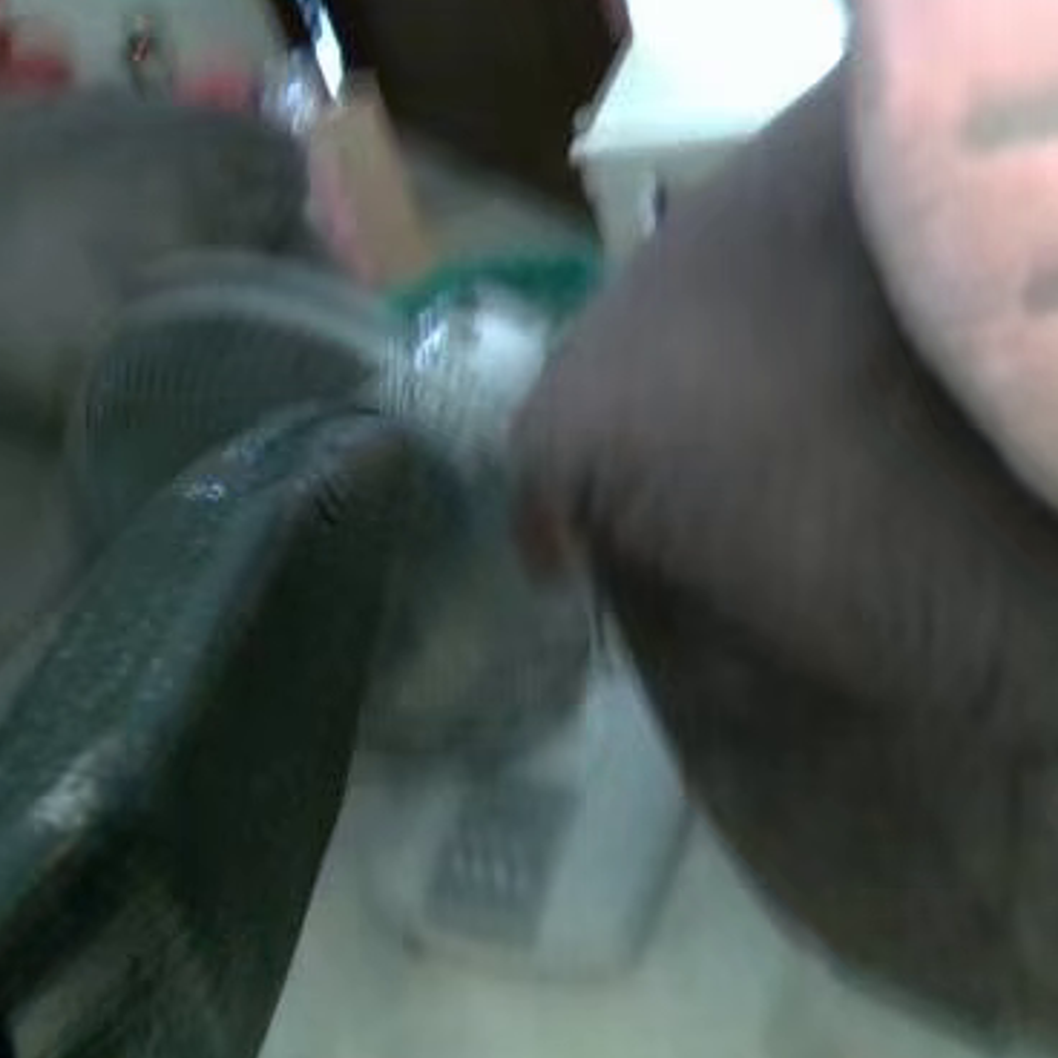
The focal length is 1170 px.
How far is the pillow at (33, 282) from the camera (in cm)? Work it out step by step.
Physical size: about 23.0 cm
Endpoints: (33, 102), (33, 421)
Size in the image = 421 - 102 = 319 px
Distance from the camera = focal length * physical size / size in the image = 1170 * 23.0 / 319 = 84.4 cm
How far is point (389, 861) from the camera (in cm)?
88.8
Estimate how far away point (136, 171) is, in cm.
82.1
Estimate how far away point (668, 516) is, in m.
0.445
